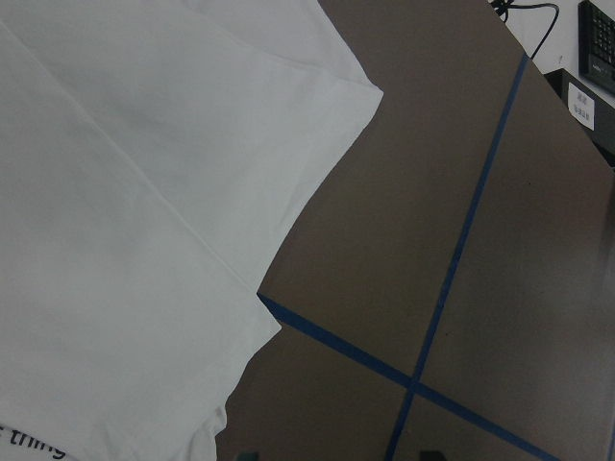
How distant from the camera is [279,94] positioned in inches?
12.74

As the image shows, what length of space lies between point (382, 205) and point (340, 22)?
0.153 m

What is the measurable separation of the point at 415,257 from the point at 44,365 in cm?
29.2

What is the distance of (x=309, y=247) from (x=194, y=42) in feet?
0.529

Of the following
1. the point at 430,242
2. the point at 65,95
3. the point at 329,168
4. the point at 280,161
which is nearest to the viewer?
the point at 65,95

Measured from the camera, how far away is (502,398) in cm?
46.4

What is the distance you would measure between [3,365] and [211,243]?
0.127 metres

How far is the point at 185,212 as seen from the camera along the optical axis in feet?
0.921

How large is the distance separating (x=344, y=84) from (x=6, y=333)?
28.2cm

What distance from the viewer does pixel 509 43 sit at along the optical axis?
50.3 cm

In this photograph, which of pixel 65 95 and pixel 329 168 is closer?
pixel 65 95

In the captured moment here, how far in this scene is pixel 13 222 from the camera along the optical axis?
23.0 centimetres

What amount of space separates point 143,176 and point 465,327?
1.076ft

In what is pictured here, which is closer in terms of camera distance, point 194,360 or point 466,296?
point 194,360

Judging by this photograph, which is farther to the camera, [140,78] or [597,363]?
[597,363]

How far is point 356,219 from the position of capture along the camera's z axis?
36.5 cm

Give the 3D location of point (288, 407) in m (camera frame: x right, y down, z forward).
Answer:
(-0.014, 0.125, 0.320)

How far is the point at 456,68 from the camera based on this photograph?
447 mm

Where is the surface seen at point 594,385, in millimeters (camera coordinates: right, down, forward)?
(372, 198, 578)

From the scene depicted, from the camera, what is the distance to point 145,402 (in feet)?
0.852

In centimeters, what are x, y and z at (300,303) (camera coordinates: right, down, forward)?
(-0.6, 5.2, 33.0)

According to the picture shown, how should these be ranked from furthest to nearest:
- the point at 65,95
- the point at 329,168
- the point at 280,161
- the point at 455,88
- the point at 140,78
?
the point at 455,88 > the point at 329,168 > the point at 280,161 > the point at 140,78 > the point at 65,95

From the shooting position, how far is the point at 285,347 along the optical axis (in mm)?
321
